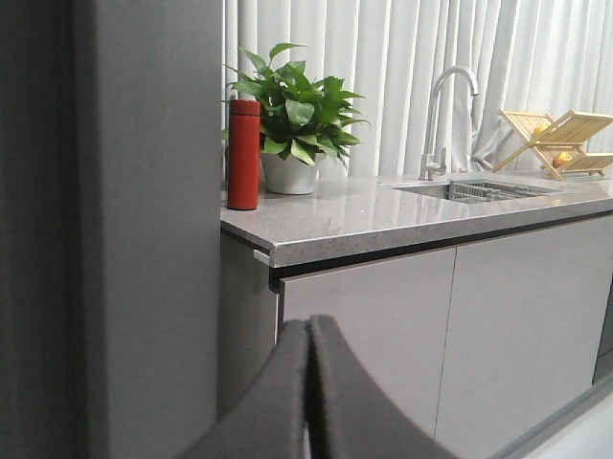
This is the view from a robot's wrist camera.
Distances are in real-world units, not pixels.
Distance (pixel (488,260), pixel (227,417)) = 1.23 meters.
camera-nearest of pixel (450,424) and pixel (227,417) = Pixel (227,417).
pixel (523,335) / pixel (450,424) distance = 0.37 meters.
